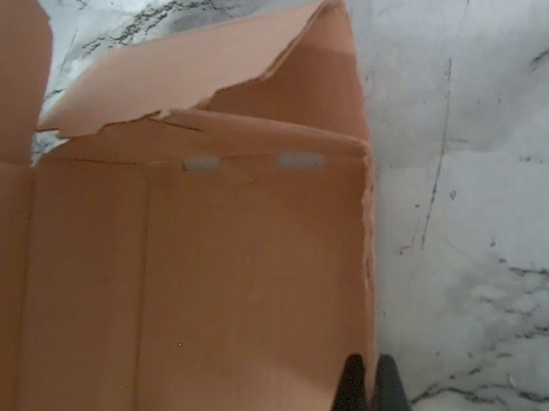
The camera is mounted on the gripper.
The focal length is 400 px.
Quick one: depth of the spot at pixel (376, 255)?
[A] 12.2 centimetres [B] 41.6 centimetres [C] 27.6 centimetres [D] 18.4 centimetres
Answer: A
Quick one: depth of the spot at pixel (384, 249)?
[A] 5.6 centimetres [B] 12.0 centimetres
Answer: B
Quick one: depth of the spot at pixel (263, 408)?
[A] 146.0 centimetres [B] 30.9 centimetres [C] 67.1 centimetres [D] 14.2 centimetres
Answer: D
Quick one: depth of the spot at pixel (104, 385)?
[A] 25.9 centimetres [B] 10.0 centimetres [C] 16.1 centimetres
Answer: C
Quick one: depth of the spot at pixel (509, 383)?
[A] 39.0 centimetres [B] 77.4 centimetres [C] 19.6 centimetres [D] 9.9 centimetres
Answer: D
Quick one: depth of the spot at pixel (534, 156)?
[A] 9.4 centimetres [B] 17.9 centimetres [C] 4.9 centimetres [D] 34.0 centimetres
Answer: A
